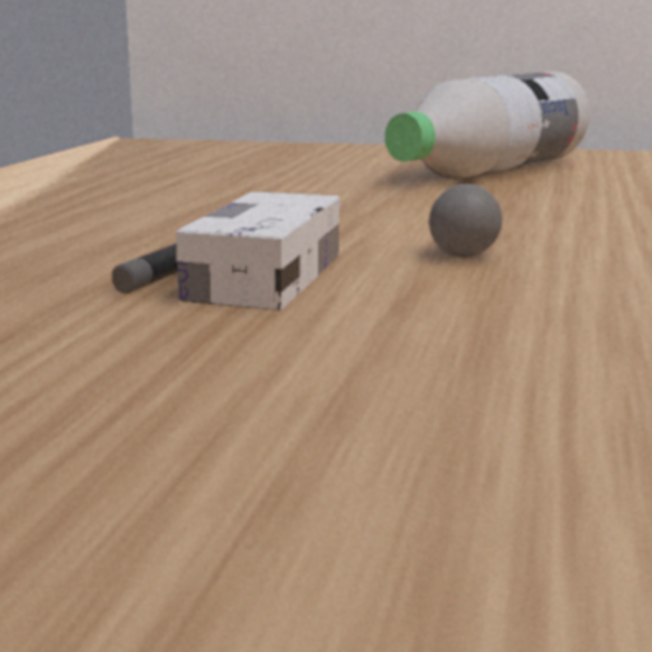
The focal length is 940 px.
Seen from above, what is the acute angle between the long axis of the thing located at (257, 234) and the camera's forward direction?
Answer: 15 degrees
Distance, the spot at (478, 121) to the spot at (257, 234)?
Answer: 299 mm
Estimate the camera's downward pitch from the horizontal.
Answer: 18 degrees
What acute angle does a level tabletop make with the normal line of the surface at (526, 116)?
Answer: 15 degrees
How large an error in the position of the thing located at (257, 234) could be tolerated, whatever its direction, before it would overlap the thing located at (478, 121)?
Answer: 180 mm
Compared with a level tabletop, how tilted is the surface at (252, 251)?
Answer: 90 degrees
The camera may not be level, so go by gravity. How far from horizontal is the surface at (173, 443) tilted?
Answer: 0 degrees
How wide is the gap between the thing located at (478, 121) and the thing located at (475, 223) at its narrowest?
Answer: 151 mm
